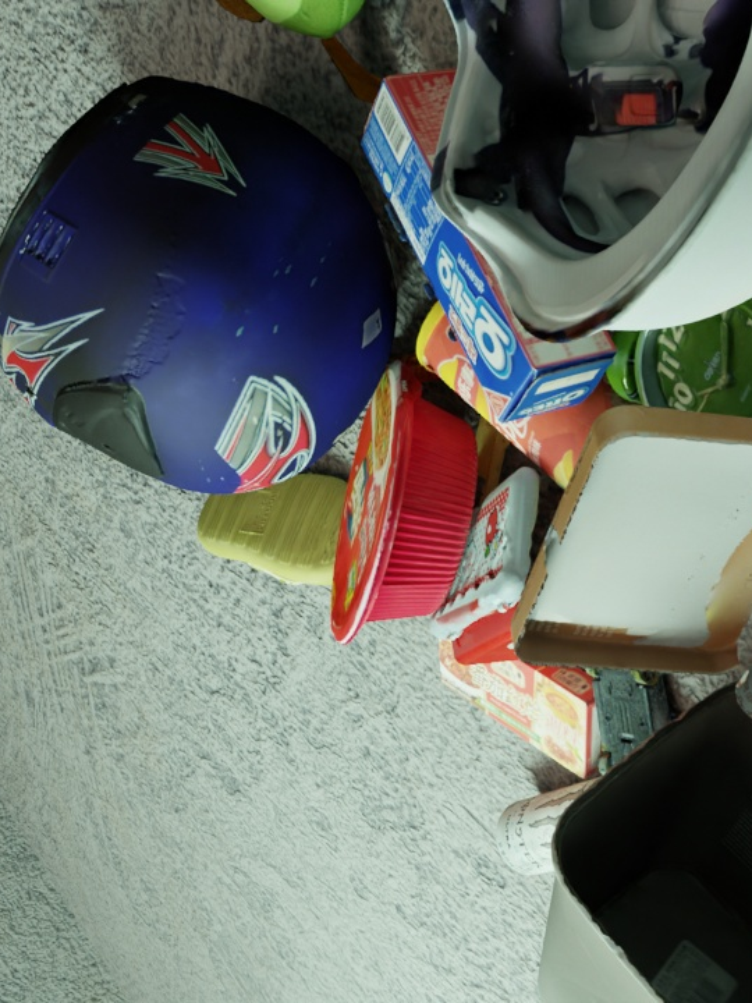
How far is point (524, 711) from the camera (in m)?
0.933
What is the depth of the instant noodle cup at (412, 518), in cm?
86.2
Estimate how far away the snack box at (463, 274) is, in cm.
71.1
